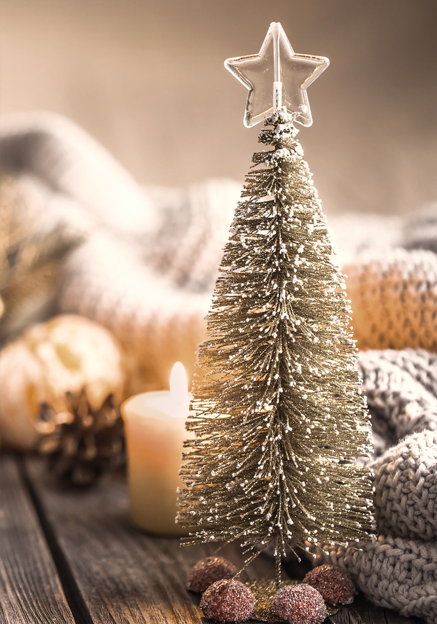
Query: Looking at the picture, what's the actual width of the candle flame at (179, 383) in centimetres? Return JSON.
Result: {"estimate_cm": 0.8}
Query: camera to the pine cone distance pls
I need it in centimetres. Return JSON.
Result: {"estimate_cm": 49.0}
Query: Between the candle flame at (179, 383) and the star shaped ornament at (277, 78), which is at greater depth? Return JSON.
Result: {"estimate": "candle flame"}
